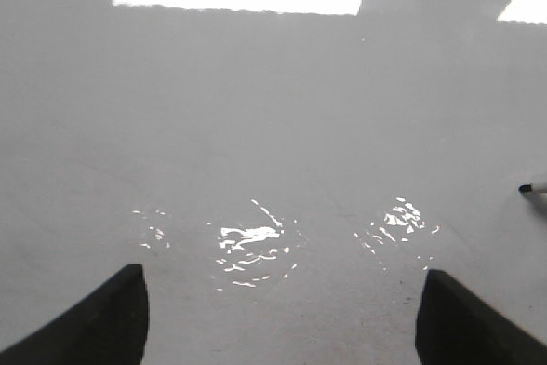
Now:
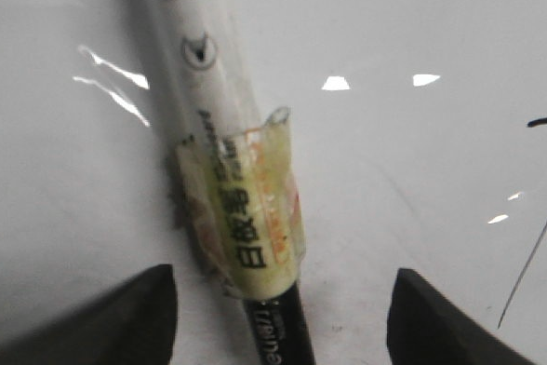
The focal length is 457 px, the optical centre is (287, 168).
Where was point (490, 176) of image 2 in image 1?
[506, 226]
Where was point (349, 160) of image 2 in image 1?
[423, 219]
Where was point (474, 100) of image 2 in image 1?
[484, 184]
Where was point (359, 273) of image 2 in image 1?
hidden
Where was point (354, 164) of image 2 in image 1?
[426, 221]
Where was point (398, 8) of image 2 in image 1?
[433, 144]
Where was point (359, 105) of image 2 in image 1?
[423, 191]
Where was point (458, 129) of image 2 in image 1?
[479, 200]
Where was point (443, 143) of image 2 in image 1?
[472, 208]
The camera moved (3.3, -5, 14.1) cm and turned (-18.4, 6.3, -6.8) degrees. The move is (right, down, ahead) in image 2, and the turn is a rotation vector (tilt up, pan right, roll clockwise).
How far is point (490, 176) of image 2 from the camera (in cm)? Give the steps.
In image 1: (506, 226)
Lens distortion: small
Corrected for the turn = (506, 226) rotated by (18.4, -6.3, 6.8) degrees = (448, 101)
Disparity in y = 101 - 176 = -75 px
Pixels from centre = 101 - 168 = -67 px
Depth = (focal length · move down - pixels from centre · move ahead) / disparity = (457 · (-5) - (-67) · 14.1) / (-75) = (-2285 - (-944.7)) / (-75) = -1340.3 / (-75) = 17.9 cm
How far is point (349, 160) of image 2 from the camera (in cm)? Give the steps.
In image 1: (423, 219)
Lens distortion: small
Corrected for the turn = (423, 219) rotated by (18.4, -6.3, 6.8) degrees = (373, 84)
Disparity in y = 84 - 160 = -76 px
Pixels from centre = 84 - 168 = -84 px
Depth = (focal length · move down - pixels from centre · move ahead) / disparity = (457 · (-5) - (-84) · 14.1) / (-76) = (-2285 - (-1184.4)) / (-76) = -1100.6 / (-76) = 14.5 cm
